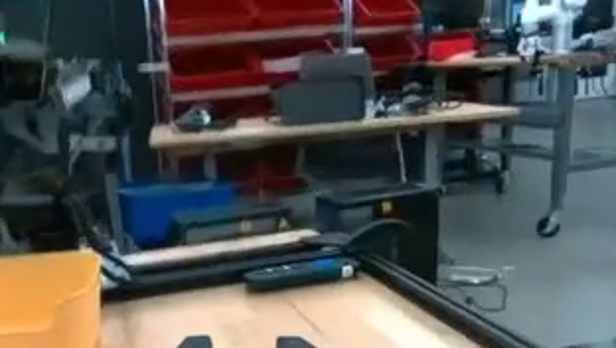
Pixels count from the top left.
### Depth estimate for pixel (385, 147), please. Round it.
About 342 centimetres.

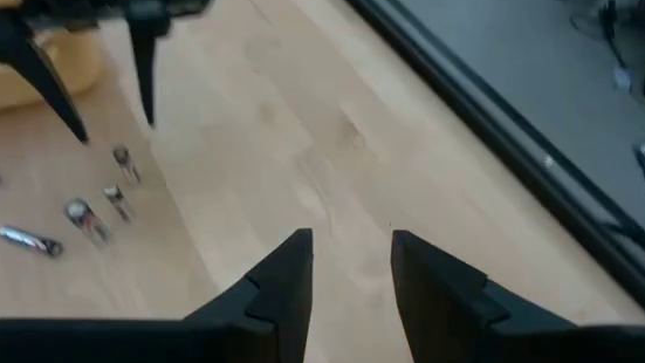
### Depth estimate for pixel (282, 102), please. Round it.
About 38 centimetres.

